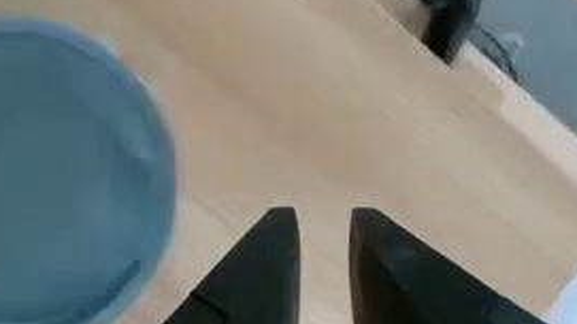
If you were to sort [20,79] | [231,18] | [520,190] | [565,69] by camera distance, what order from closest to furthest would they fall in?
[20,79], [231,18], [520,190], [565,69]

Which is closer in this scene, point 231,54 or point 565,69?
point 231,54

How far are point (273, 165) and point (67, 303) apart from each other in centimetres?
6.5

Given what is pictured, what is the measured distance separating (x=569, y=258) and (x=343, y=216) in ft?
0.240

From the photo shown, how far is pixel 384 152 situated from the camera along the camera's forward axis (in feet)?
0.653

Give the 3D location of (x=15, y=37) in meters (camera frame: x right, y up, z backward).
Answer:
(-0.063, 0.029, -0.158)

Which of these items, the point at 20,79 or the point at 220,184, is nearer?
the point at 20,79

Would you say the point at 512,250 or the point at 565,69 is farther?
the point at 565,69

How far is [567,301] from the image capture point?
0.712ft

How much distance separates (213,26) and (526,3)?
1.100 m

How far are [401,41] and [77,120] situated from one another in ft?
0.298

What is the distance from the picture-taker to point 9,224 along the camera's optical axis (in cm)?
16.4

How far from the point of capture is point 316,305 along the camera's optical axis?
20.2 centimetres

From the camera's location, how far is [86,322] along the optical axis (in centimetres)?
16.0

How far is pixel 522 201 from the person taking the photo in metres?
0.209

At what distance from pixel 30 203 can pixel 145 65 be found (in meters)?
0.047

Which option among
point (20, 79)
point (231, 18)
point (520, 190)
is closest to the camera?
point (20, 79)

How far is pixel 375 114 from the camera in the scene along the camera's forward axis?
19.7 centimetres

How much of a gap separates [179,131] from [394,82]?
0.062m

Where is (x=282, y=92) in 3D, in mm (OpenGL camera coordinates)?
(-2, 19, -191)

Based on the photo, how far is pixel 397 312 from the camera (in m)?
0.080

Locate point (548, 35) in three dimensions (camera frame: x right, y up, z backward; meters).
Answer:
(0.445, 0.218, -1.187)

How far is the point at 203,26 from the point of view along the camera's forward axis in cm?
18.5
